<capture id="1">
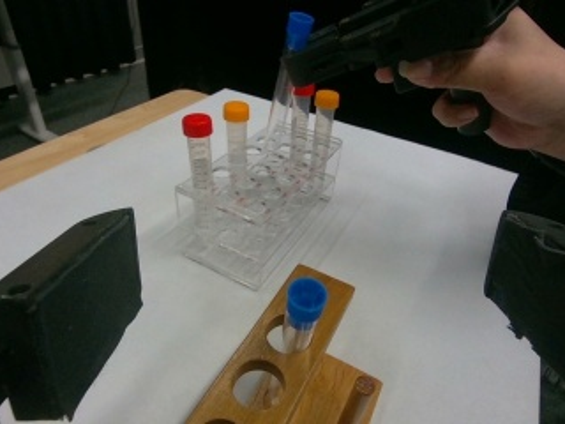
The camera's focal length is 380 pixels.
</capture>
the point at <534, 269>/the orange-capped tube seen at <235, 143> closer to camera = the point at <534, 269>
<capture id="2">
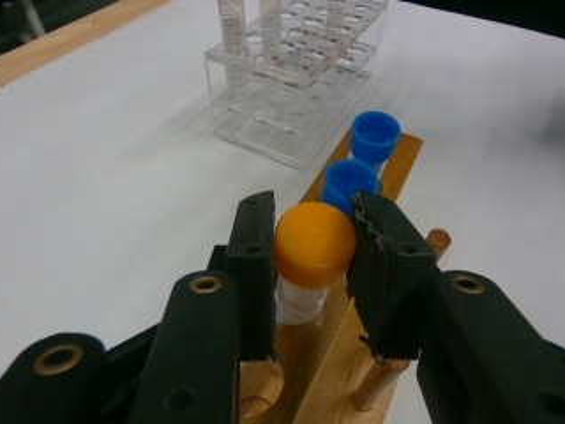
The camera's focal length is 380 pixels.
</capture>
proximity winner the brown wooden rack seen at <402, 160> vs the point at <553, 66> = the brown wooden rack seen at <402, 160>
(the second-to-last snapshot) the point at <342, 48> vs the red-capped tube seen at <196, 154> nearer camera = the point at <342, 48>
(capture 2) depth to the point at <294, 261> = 8.2 centimetres
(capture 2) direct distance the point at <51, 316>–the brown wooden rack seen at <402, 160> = 20.5 centimetres
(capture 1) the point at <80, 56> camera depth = 223.3 centimetres
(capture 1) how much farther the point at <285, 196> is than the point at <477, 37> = 9.0 centimetres
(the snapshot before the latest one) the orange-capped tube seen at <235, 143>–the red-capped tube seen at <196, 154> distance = 5.0 centimetres
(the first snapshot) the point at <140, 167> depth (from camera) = 45.0 centimetres
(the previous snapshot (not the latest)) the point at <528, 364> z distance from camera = 27.7 centimetres
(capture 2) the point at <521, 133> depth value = 33.0 centimetres
